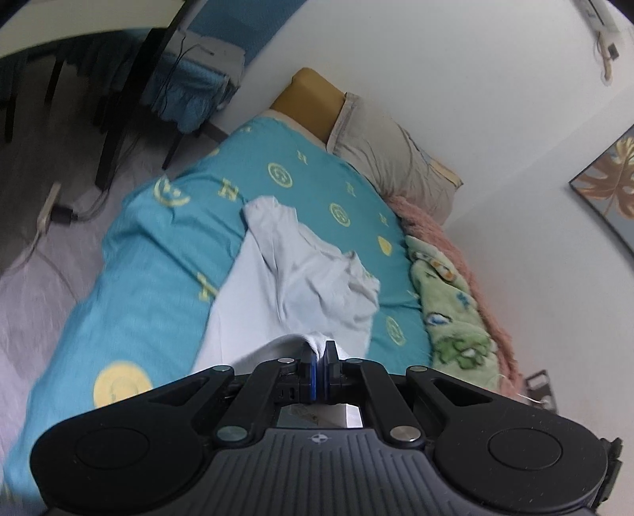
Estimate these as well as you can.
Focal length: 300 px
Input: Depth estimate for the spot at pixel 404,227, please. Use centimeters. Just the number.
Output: 110.1
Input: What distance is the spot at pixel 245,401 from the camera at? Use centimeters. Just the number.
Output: 7.5
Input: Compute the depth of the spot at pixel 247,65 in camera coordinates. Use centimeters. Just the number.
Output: 100.7
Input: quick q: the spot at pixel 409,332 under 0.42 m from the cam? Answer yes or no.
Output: No
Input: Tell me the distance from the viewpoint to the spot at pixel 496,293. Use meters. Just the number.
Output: 1.078
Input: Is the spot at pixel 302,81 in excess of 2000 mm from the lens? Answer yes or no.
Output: No
